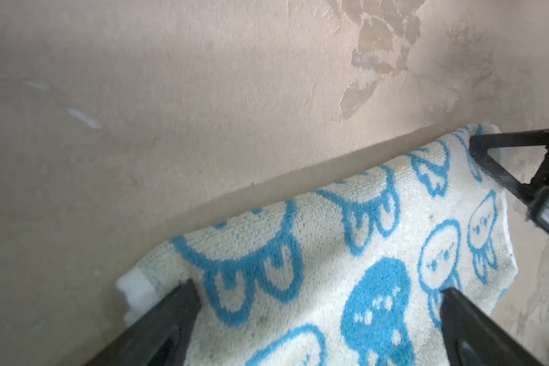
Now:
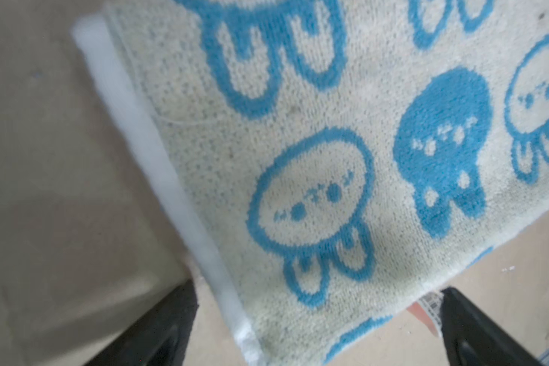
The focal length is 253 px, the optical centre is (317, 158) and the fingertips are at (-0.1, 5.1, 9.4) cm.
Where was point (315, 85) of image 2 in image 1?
[279, 299]
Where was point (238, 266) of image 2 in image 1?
out of view
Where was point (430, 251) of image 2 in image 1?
out of view
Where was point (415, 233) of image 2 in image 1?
out of view
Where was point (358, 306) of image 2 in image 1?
out of view
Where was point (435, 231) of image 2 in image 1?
out of view
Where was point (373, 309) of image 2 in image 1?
out of view
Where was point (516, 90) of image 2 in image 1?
[424, 261]
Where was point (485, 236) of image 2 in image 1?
out of view
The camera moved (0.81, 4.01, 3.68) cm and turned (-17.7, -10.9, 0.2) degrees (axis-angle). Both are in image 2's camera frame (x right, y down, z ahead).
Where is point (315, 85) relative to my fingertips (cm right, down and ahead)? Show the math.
In image 1: (279, 299)
Lens distortion: small, but non-square pixels can throw off triangulation
Depth ~ 7.8 cm
Right of the camera ~ -0.1 cm
Down from the camera ~ -2.1 cm
From the fingertips = (right, down, depth) - fingertips = (-0.1, -2.1, 7.8) - (-0.1, 5.1, 9.4) = (0.0, -7.2, -1.6) cm
Would closing now pinch that exact spot? no
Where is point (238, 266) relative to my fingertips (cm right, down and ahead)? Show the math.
In image 1: out of view, so can't triangulate
Depth ~ 9.3 cm
Right of the camera ~ -2.9 cm
Down from the camera ~ 3.7 cm
From the fingertips = (right, down, depth) - fingertips = (-2.9, 3.7, 9.3) - (-0.1, 5.1, 9.4) = (-2.8, -1.4, -0.1) cm
Would closing now pinch that exact spot? maybe
